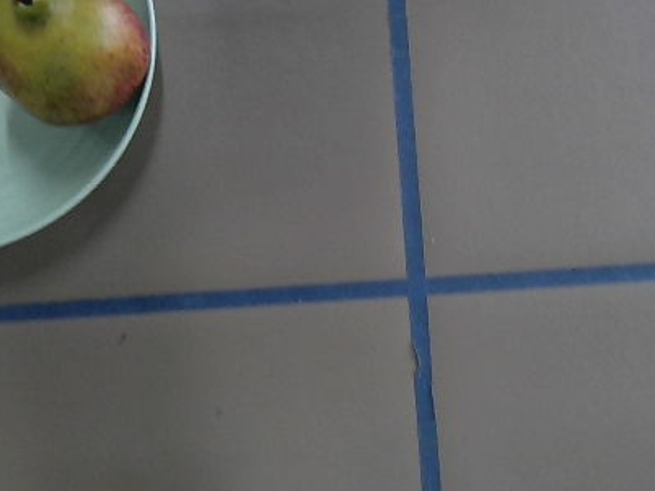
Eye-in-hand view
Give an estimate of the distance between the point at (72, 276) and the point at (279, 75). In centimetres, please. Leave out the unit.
16.0
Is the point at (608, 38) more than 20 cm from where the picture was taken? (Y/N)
Y
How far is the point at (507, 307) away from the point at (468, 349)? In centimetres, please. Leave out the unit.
3.3
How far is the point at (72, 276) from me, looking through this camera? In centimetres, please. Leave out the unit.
41.4
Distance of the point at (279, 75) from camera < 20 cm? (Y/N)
N
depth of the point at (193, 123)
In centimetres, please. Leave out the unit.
41.7
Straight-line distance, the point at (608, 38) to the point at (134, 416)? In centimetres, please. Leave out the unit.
33.9
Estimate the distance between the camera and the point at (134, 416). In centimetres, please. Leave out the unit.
40.8
